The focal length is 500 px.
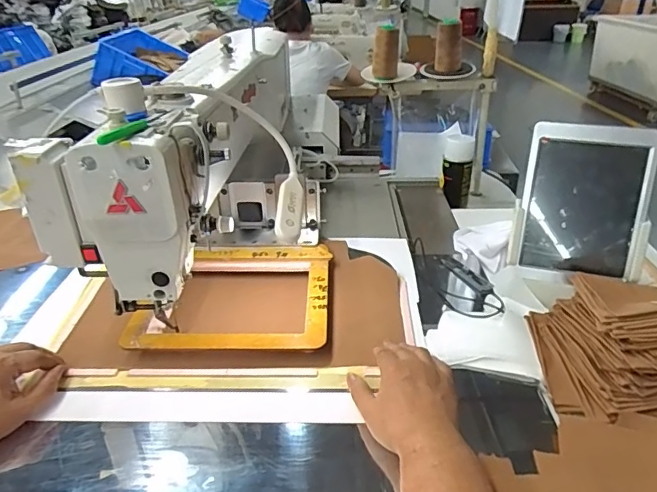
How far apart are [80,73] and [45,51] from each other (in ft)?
1.806

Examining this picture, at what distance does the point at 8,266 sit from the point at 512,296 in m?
0.724

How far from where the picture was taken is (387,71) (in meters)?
1.106

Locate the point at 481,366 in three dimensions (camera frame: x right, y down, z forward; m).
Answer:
(0.172, 0.135, 0.560)

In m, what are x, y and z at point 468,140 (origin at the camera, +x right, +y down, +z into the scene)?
(0.296, -0.224, 1.053)

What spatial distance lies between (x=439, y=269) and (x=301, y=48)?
1.538m

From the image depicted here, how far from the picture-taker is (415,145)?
119.5 cm

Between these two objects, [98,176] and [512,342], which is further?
[512,342]

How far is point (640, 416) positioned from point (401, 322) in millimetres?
269

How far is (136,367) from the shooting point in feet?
1.823

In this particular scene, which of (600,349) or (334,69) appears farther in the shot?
(334,69)

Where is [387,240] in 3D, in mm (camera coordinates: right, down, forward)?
(97, -9, 813)

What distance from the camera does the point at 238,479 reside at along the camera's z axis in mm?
444

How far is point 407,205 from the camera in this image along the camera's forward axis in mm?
985

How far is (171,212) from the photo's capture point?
47.7 cm

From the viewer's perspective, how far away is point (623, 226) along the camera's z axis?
2.055 feet

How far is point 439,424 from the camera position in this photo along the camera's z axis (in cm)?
44.1

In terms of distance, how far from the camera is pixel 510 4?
3.295ft

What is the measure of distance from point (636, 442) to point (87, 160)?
22.35 inches

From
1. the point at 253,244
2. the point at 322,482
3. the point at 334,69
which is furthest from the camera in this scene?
the point at 334,69

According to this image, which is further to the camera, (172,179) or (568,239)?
(568,239)

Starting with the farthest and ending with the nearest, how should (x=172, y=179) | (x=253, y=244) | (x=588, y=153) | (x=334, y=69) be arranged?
(x=334, y=69) > (x=253, y=244) > (x=588, y=153) > (x=172, y=179)

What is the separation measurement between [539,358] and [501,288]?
0.429ft
